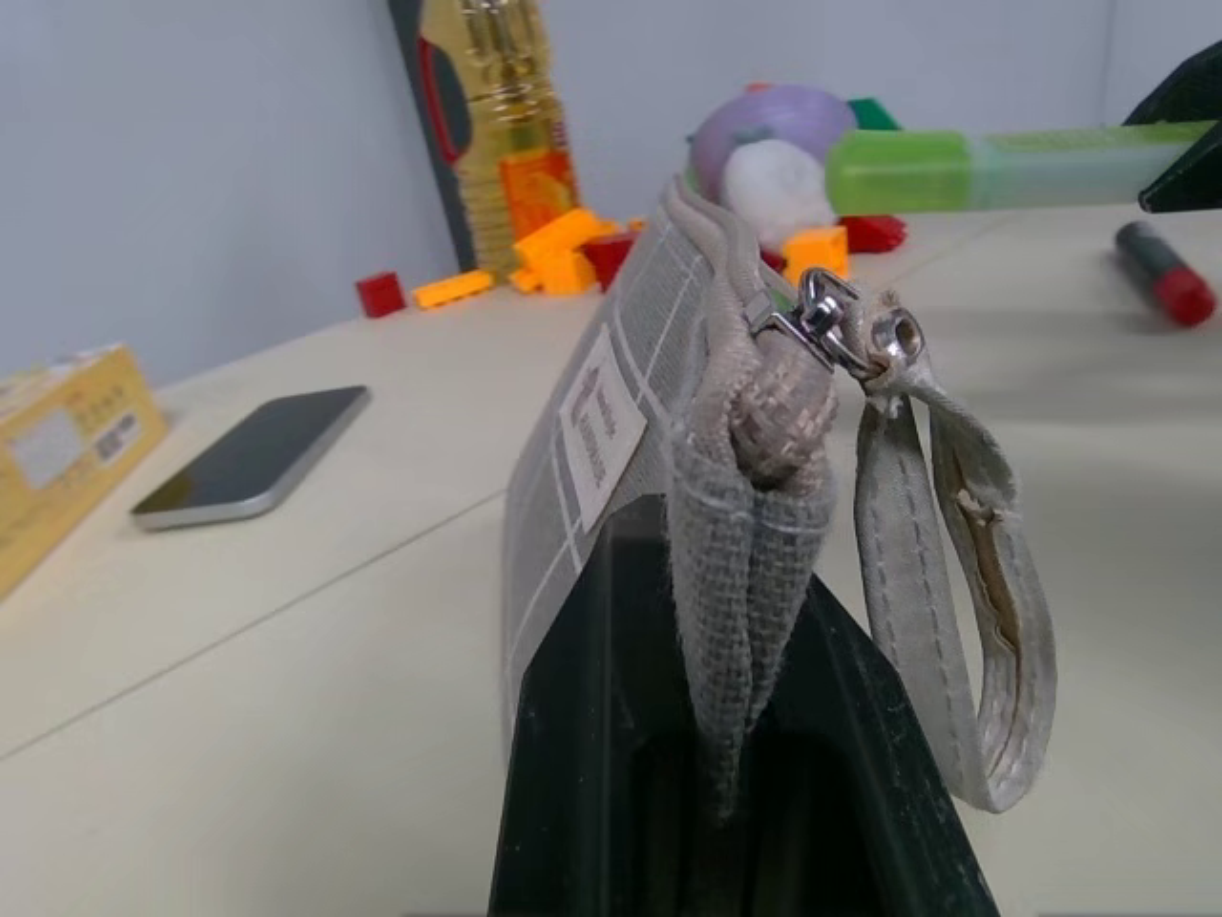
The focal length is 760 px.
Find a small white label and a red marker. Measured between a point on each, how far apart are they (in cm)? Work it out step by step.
Small white label: pixel (48, 447), depth ≈ 34.6 cm
Red marker: pixel (1159, 272), depth ≈ 34.0 cm
Offset in the image plane ≈ 52.0 cm
Depth offset = 34.6 - 34.0 = 0.6 cm
Distance = √(offset in the image plane² + depth offset²) = √(52.0² + 0.6²) = 52.0 cm
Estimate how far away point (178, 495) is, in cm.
33.6
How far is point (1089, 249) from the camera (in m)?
0.425
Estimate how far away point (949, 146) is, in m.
0.205
